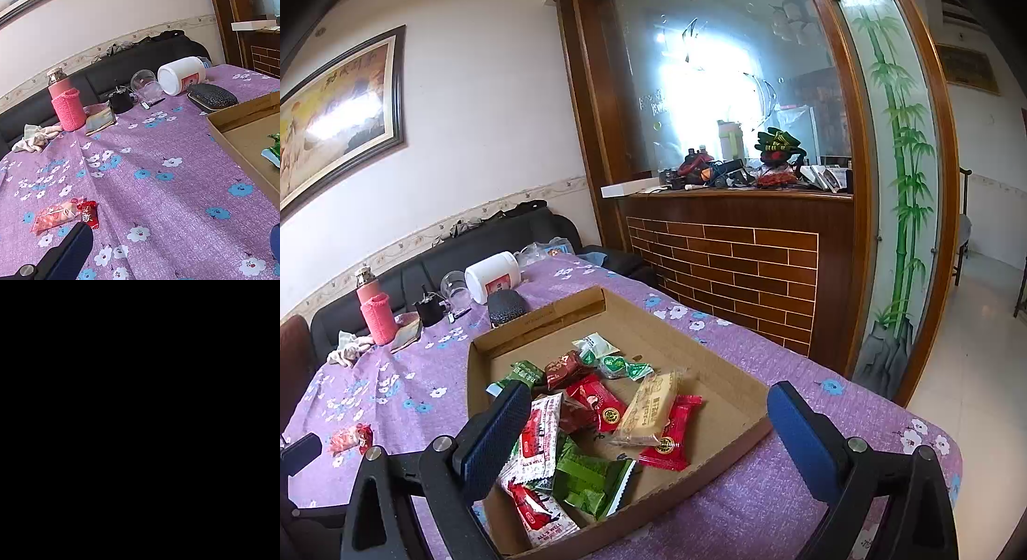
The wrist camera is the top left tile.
Is the pink bottle at 64,102 nearer than 45 centimeters to the camera or not? No.
Quick one: the shallow cardboard tray at 256,112 nearer the lens than the cloth at 35,138? Yes.
Range to point 173,228? Roughly is fine. 20 centimeters.
I'd like to know the distance between the pink bottle at 64,102 and the cloth at 35,138. Roughly is fine. 14 centimeters.
distance from the black pouch at 213,95 to the shallow cardboard tray at 256,112? Roughly is fine. 9 centimeters.
Quick one: point 58,241 nearer the lens than the black pouch at 213,95? Yes.
what depth is point 264,182 at
Roughly is fine. 17 centimeters.
For point 250,251 and point 102,102, whose distance to the camera is larger? Point 102,102.
